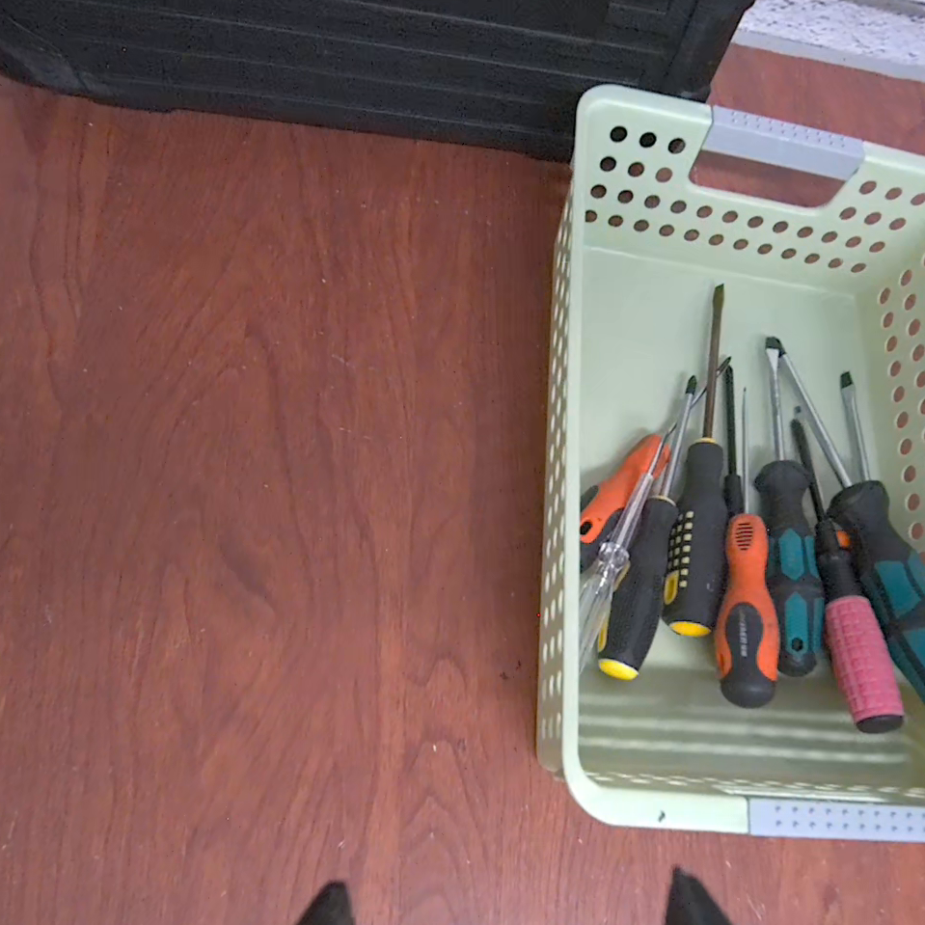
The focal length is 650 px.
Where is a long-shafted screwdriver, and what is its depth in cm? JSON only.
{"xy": [693, 561], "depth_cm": 31.0}
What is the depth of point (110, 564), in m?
0.29
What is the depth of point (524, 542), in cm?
32.0
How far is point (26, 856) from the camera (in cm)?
25.1
